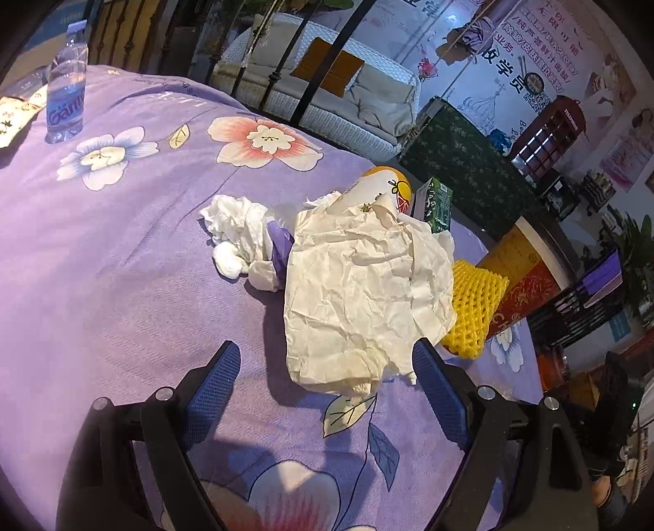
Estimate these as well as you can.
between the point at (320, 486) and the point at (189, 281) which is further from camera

the point at (189, 281)

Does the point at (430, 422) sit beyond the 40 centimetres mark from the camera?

no

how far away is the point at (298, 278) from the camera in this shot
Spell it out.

thirteen centimetres

